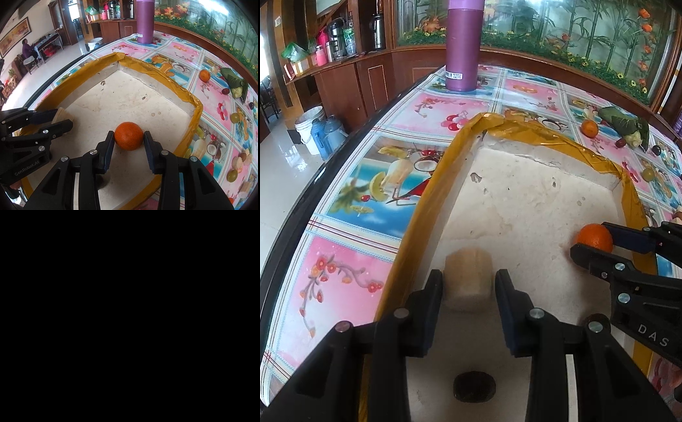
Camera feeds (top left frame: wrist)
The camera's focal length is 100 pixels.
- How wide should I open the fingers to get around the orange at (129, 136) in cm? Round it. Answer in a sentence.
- It's about 3 cm across.
